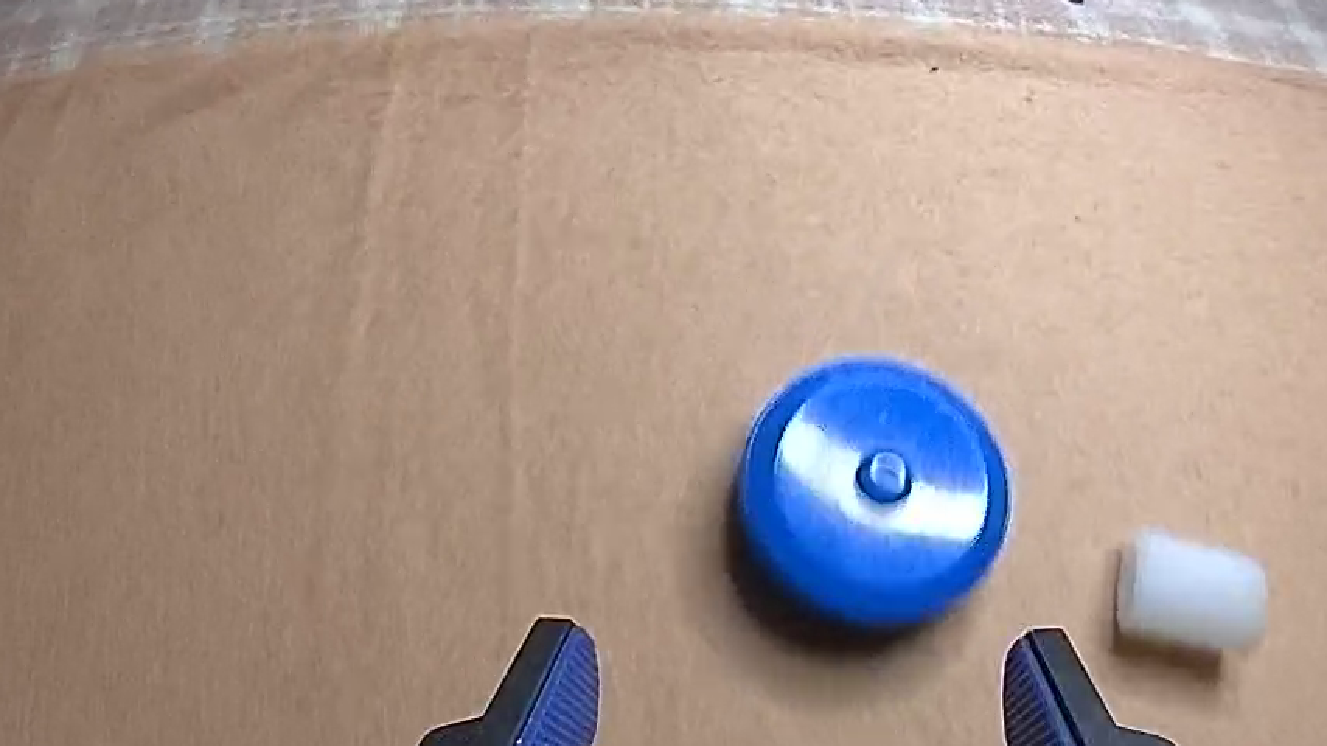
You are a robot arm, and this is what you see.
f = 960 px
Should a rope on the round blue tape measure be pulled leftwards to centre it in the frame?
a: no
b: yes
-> b: yes
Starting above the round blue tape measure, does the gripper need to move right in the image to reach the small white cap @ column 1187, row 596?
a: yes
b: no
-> a: yes
